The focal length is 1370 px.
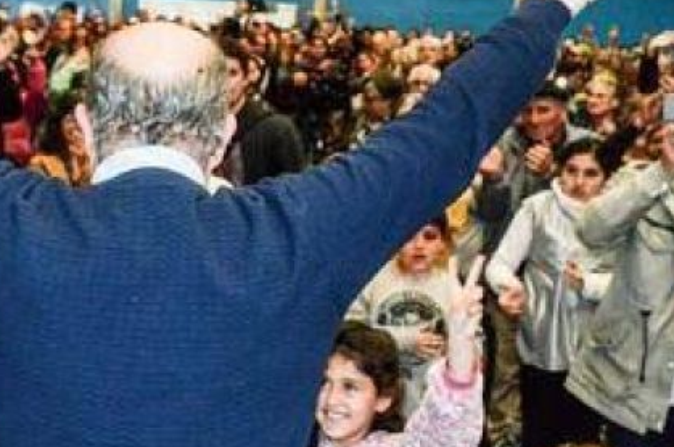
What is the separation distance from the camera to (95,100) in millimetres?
1635

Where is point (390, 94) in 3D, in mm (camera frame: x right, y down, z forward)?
(282, -694, 7334)

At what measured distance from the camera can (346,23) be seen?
22.4m

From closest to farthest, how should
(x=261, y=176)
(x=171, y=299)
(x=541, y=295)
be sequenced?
(x=171, y=299)
(x=541, y=295)
(x=261, y=176)

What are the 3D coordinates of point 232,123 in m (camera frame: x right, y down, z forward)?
(-0.14, -0.13, 1.77)

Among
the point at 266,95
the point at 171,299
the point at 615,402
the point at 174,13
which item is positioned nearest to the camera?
the point at 171,299

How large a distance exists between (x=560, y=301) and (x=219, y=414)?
3673mm

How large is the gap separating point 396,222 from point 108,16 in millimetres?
22423

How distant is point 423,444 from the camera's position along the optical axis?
2661mm

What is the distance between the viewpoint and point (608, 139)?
649 cm

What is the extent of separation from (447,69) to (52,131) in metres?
4.88

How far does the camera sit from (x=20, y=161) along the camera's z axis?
6.90 meters

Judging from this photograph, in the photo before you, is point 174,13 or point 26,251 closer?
point 26,251

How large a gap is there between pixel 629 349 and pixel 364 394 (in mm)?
1216

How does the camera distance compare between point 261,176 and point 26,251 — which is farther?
point 261,176

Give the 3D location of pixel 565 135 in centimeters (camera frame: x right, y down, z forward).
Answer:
(108, -42, 657)

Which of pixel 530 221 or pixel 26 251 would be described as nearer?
pixel 26 251

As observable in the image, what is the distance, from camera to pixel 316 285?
161cm

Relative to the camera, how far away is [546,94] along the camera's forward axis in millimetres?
6391

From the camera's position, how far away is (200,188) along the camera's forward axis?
162 centimetres

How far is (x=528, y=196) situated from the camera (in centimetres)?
571

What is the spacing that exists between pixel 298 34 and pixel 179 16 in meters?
5.72

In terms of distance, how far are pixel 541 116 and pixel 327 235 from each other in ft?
15.5
